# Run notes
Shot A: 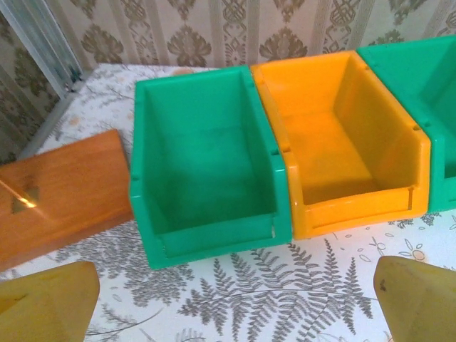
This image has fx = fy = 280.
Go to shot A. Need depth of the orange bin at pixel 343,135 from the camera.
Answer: 331 mm
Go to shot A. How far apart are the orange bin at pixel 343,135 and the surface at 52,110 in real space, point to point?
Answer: 456 mm
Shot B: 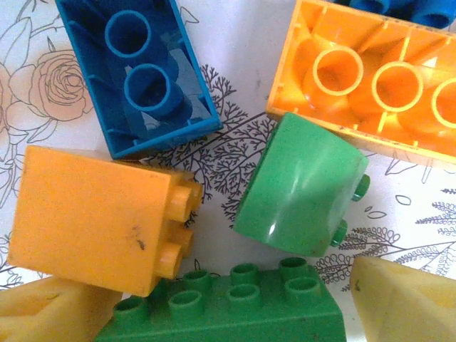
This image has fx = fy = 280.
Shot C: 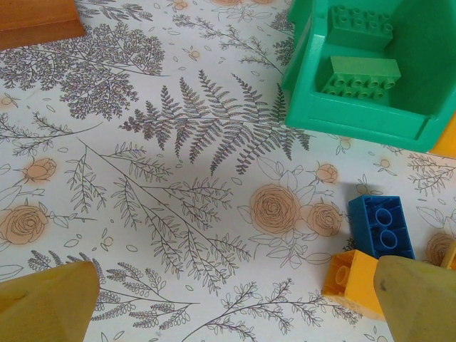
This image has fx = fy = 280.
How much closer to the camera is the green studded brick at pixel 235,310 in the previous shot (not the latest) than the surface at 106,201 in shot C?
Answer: 126 mm
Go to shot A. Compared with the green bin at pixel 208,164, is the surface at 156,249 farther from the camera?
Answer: no
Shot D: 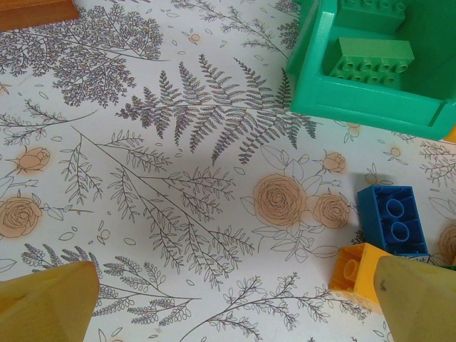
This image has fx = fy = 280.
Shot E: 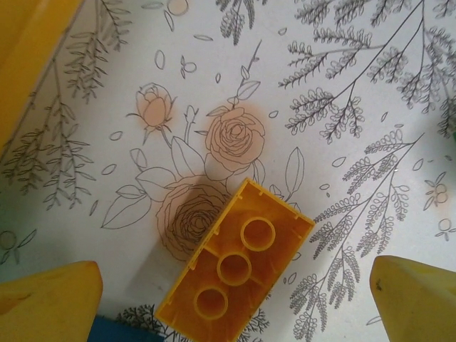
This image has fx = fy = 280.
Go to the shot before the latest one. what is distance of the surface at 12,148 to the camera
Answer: 191 mm
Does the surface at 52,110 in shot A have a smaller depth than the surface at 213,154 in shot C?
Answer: no
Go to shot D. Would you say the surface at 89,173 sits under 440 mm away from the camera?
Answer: yes
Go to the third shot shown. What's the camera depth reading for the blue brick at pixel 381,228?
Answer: 199 mm
